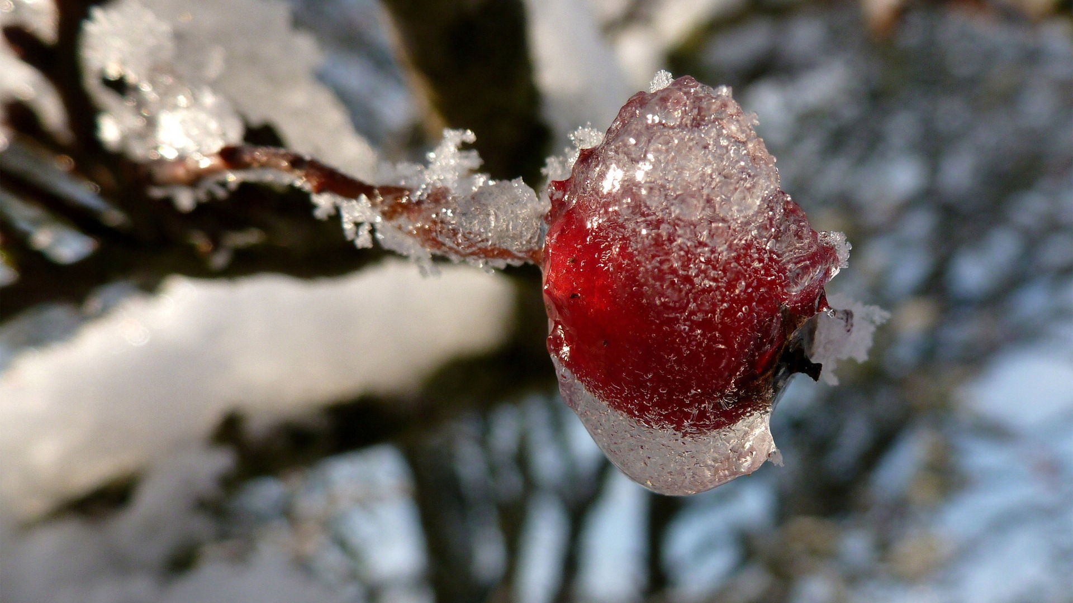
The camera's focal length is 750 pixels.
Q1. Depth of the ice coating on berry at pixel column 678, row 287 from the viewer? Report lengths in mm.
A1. 24

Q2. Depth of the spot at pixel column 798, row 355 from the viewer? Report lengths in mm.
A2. 27

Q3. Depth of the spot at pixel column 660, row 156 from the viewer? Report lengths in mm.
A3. 24

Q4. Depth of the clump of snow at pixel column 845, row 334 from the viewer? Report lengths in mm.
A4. 29

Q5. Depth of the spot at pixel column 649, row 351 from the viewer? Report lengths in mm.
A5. 25

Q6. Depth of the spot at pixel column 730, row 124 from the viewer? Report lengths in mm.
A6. 25

